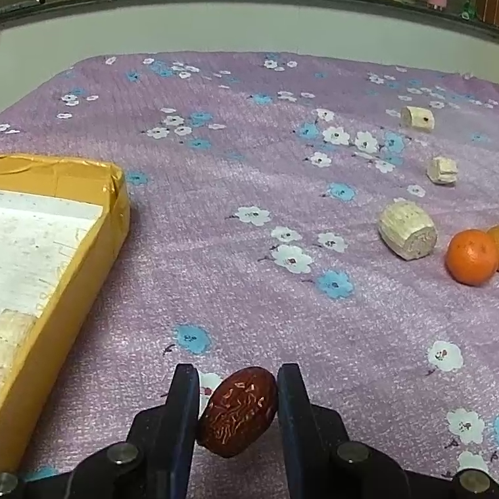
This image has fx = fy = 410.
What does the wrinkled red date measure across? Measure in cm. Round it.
2 centimeters
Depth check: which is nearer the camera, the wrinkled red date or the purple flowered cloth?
the wrinkled red date
